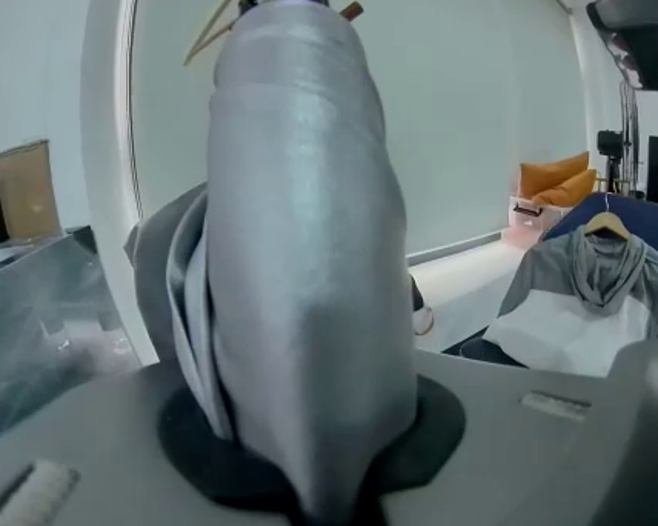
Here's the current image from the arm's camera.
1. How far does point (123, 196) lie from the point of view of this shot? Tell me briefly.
Estimated at 46.9 cm.
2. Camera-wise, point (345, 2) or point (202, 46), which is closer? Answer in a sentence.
It's point (202, 46).
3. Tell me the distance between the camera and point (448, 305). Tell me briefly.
Close to 84.4 cm.
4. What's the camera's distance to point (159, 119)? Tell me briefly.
Approximately 46.3 cm.
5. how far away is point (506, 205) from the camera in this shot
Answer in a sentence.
It's 113.6 cm away.
